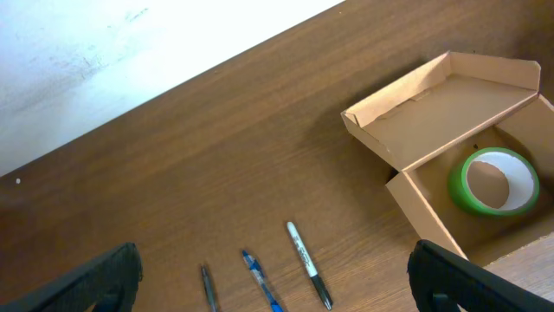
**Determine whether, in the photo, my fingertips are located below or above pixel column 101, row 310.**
Above

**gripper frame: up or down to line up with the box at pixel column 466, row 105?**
down

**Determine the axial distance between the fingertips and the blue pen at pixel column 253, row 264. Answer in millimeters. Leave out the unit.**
247

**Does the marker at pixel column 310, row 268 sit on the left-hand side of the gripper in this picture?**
No

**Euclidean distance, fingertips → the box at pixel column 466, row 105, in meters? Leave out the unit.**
0.391

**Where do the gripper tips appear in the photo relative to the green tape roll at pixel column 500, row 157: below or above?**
Below

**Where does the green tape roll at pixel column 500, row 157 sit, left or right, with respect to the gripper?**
right

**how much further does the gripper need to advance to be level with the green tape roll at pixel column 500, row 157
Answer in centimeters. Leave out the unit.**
27.5

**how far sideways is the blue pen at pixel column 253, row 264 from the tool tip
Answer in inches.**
left: 1.5

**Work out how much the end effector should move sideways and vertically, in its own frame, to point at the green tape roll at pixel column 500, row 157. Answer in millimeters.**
right: 308, down: 98

